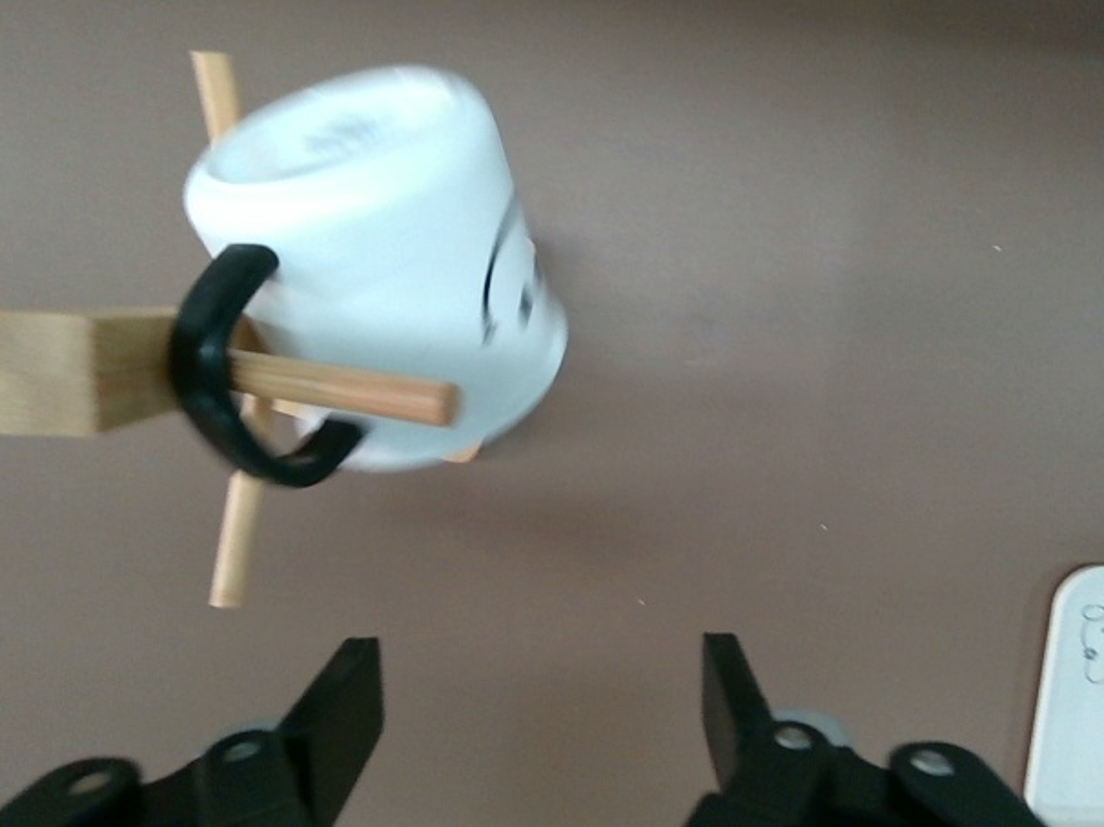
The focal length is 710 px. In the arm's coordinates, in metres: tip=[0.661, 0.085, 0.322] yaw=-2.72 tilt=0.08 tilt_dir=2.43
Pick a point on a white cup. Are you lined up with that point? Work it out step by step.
White cup: at (374, 181)
Going straight down, the gripper lands at: (558, 414)
Offset right in the picture: about -0.037 m
Offset up in the picture: about 0.112 m
Picture right, in the arm's axes = (cos(yaw), sin(yaw)) = (cos(-2.72), sin(-2.72)) = (-0.912, -0.409)
Picture up, in the arm's axes = (-sin(yaw), cos(yaw)) = (0.409, -0.912)
Move = offset right * picture right + offset up * picture up = -0.037 * (-0.912, -0.409) + 0.112 * (0.409, -0.912) = (0.080, -0.087) m
Target = tip + move = (0.661, 0.085) + (0.080, -0.087) = (0.741, -0.002) m
Distance to move = sqrt(0.080^2 + (-0.087)^2) = 0.118 m
Lined up (within 0.02 m)? 0.118 >= 0.02, so no
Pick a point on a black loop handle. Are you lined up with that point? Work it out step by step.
Black loop handle: at (232, 279)
Going straight down, the gripper lands at: (558, 414)
Offset right in the picture: about -0.071 m
Offset up in the picture: about 0.090 m
Picture right, in the arm's axes = (cos(yaw), sin(yaw)) = (cos(-2.72), sin(-2.72)) = (-0.912, -0.409)
Picture up, in the arm's axes = (-sin(yaw), cos(yaw)) = (0.409, -0.912)
Move = offset right * picture right + offset up * picture up = -0.071 * (-0.912, -0.409) + 0.090 * (0.409, -0.912) = (0.102, -0.053) m
Target = tip + move = (0.661, 0.085) + (0.102, -0.053) = (0.763, 0.032) m
Distance to move = sqrt(0.102^2 + (-0.053)^2) = 0.115 m
Lined up (within 0.02 m)? 0.115 >= 0.02, so no
